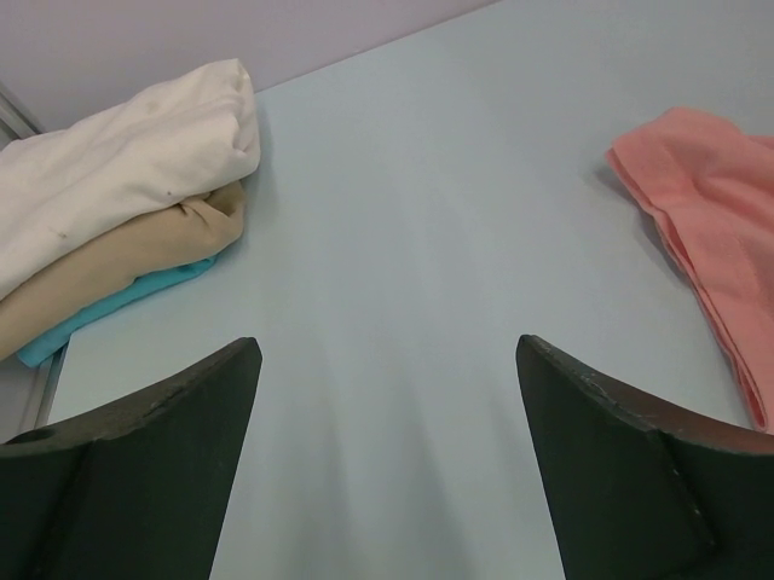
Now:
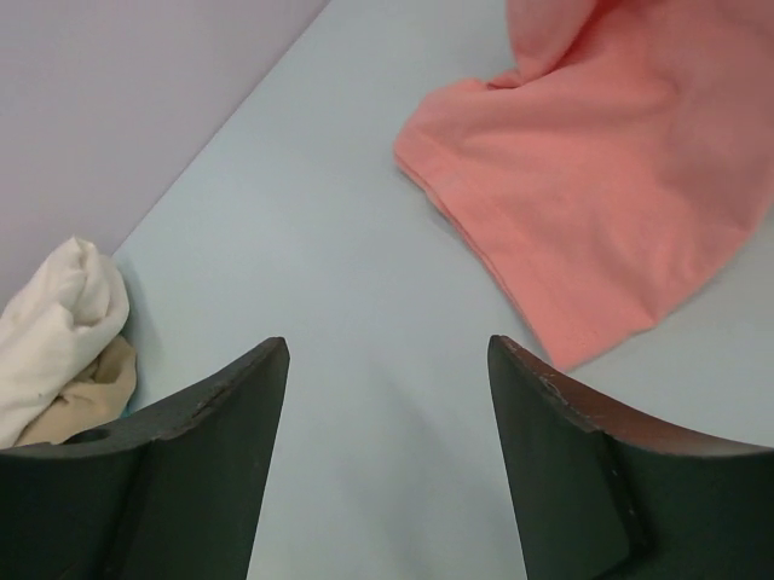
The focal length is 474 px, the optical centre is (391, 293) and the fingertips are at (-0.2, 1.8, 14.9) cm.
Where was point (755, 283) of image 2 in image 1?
out of view
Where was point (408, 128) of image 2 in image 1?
[644, 132]
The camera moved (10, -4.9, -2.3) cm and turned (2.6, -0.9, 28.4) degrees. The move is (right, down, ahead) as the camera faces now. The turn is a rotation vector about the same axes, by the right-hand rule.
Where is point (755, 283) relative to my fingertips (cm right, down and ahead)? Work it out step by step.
Same point in image 1: out of view, so can't triangulate
Depth by eye ~ 20.2 cm
Right of the camera ~ 15.7 cm
Down from the camera ~ -0.4 cm
From the fingertips = (right, down, depth) - fingertips = (15.7, -0.4, 20.2) - (-0.2, 1.8, 14.9) = (15.9, -2.2, 5.3) cm
Between the fingers? no
